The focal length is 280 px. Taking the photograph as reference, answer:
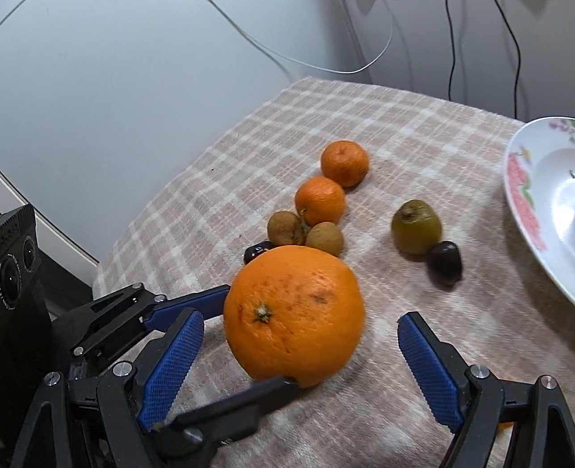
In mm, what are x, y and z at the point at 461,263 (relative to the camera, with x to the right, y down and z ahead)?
(94, 15, 127)

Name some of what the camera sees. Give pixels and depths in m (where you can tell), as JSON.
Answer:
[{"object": "white flowered plate", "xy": [564, 243]}, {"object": "big orange", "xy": [292, 315], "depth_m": 0.109}]

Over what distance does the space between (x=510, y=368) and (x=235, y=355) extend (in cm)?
14.2

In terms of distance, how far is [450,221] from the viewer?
0.160 m

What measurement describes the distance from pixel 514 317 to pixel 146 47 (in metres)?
0.461

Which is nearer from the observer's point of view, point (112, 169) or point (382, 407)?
point (382, 407)

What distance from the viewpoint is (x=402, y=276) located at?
6.10 inches

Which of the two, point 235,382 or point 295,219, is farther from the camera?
point 295,219

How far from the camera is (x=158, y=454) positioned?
67mm

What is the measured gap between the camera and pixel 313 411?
4.92 inches

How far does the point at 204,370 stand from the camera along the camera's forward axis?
16.6cm

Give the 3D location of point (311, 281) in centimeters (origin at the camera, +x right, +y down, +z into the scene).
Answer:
(1.0, 2.0, 11.6)

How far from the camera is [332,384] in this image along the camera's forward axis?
0.131 metres

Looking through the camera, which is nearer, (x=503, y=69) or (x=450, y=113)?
(x=450, y=113)

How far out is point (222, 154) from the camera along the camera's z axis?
1.152ft

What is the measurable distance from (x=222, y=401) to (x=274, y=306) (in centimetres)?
4.6

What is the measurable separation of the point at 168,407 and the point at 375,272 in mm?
137

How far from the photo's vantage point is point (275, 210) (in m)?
0.236
